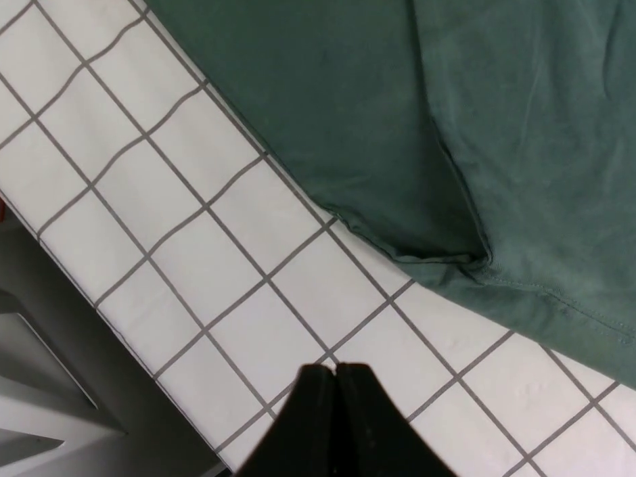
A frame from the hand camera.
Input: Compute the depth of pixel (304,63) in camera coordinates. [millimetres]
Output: around 309mm
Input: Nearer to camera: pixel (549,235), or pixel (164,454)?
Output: pixel (549,235)
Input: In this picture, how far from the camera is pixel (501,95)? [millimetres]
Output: around 296mm
